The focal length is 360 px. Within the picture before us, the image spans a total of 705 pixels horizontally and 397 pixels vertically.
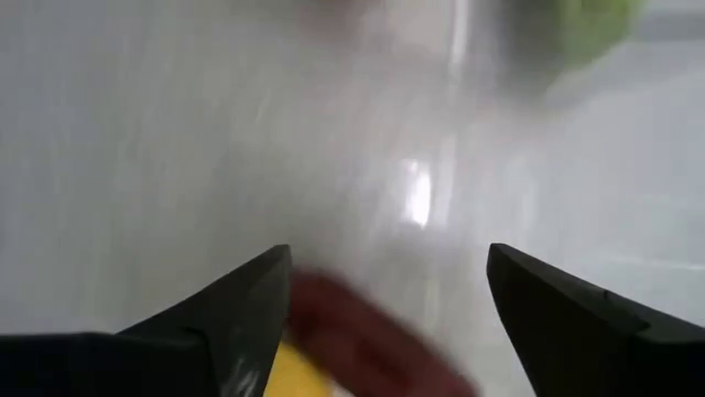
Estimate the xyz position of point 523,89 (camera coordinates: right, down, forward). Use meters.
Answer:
(0.107, -0.069, 0.222)

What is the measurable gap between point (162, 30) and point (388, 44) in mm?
139

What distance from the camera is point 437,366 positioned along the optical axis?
0.674 ft

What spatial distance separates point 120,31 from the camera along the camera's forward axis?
8.48 inches

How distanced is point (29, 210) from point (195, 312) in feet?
0.693

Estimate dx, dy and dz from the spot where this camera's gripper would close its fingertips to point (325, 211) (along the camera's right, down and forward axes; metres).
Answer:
(-0.027, -0.012, 0.103)

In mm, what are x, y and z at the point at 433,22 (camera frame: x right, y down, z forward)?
(50, -111, 222)

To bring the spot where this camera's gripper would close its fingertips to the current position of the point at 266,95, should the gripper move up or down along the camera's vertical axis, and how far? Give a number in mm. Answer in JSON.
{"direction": "up", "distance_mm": 82}

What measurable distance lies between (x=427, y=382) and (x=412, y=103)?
0.537 feet

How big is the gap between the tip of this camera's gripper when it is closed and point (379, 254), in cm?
10.2

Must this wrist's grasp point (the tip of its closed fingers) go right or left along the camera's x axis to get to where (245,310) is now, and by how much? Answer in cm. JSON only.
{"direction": "left", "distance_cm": 3.3}

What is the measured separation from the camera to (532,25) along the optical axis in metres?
0.224

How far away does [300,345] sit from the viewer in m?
0.197

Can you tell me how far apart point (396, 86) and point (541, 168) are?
4.05 inches

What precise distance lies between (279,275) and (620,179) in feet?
0.747

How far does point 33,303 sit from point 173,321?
0.207 m

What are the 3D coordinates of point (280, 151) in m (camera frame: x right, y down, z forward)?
(-0.044, -0.029, 0.214)

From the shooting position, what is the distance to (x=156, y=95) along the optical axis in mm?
213

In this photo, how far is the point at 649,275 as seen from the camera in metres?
0.216

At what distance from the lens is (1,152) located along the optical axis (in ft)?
0.678

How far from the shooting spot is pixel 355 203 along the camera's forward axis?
213mm

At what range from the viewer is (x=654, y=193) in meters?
0.220
